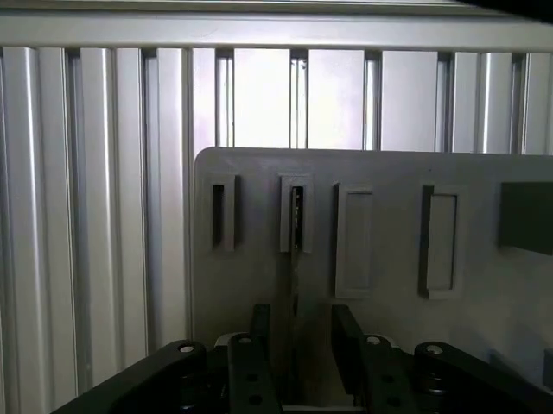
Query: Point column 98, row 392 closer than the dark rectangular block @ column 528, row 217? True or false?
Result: True
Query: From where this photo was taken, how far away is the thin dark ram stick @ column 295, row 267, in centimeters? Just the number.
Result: 17.5
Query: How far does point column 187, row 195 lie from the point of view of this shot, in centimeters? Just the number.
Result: 18.4
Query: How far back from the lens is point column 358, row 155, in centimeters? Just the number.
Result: 17.6
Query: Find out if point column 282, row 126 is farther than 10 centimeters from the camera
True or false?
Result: True
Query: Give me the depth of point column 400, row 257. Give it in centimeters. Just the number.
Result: 17.9
